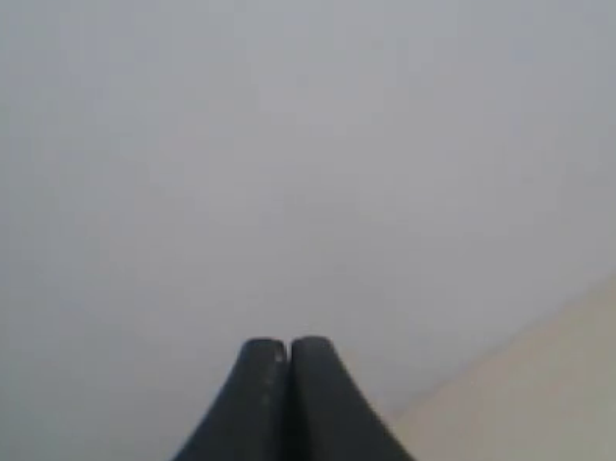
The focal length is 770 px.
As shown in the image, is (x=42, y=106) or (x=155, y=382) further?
(x=155, y=382)

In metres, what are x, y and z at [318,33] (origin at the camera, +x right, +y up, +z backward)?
(0.009, 0.159, -0.611)

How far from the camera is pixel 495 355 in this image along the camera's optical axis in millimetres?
689

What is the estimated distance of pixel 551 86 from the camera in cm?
61.6

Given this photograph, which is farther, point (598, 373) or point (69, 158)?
point (69, 158)

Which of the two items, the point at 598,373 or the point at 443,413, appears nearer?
the point at 598,373

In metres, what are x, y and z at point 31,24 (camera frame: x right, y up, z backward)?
(-0.226, 0.169, -0.616)

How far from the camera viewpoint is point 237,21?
0.61 meters

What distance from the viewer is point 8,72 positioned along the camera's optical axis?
633mm

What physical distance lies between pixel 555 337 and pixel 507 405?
0.254ft

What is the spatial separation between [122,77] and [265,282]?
0.717ft

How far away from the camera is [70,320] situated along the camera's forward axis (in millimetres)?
716

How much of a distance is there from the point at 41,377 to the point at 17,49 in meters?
0.31

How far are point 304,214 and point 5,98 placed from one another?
0.27 m

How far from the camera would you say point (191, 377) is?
72.8 centimetres

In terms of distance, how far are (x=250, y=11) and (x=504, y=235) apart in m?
0.28

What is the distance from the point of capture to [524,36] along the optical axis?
0.60m

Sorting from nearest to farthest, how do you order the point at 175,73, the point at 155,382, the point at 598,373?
the point at 598,373, the point at 175,73, the point at 155,382

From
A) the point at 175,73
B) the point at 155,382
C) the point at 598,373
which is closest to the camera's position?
the point at 598,373

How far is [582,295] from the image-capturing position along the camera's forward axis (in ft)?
2.21

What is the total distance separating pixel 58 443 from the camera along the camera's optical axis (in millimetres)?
762

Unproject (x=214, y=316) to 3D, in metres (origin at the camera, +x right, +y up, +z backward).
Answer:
(-0.086, -0.079, -0.705)

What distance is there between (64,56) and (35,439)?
0.38 m
